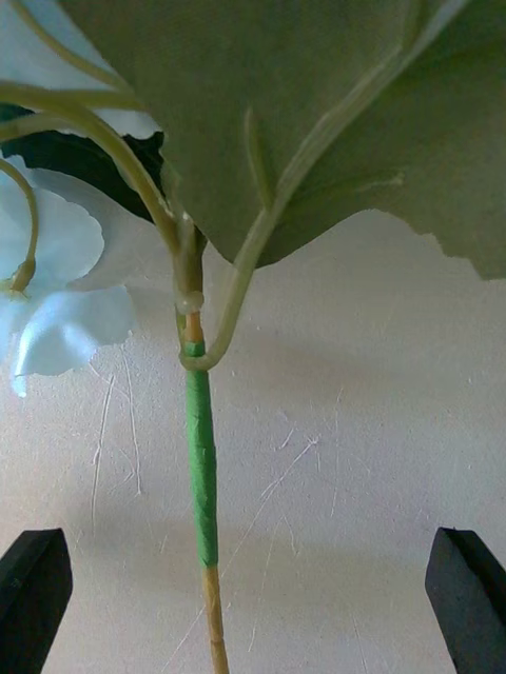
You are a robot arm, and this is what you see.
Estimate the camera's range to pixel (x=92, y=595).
0.115 metres
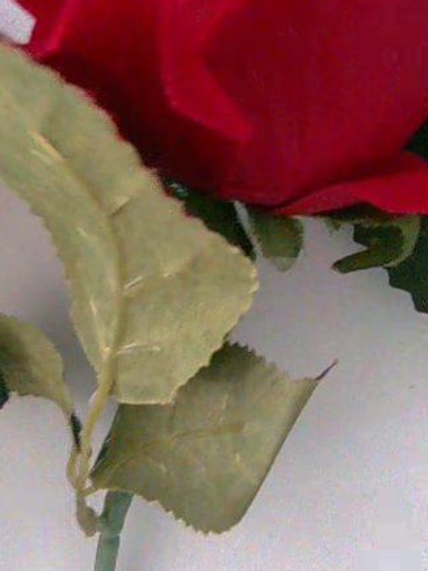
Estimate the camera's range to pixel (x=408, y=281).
0.109 metres
